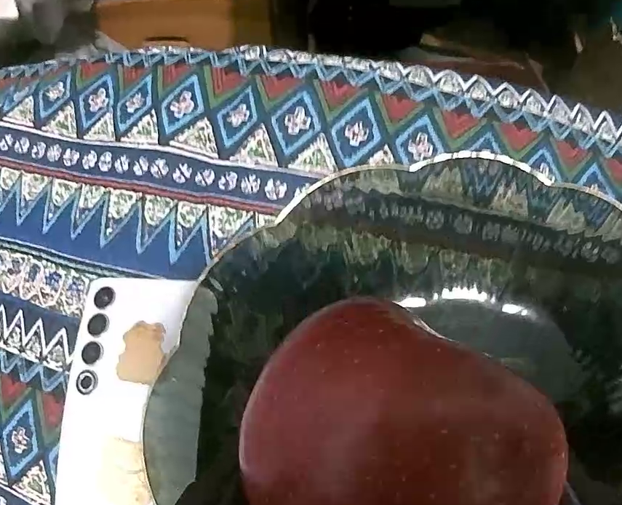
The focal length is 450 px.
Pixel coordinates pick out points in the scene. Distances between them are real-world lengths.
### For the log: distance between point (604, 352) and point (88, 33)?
It's about 0.821 meters.

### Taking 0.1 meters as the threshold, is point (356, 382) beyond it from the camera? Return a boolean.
false

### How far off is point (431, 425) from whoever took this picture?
Roughly 0.067 meters from the viewpoint.

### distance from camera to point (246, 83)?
It's 0.258 meters away.

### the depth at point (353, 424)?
Point (353, 424) sits about 0.069 meters away.

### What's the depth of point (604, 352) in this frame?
0.178 meters.

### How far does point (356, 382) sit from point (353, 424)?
Looks like 0.008 meters.

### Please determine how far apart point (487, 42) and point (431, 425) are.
Roughly 0.734 meters.

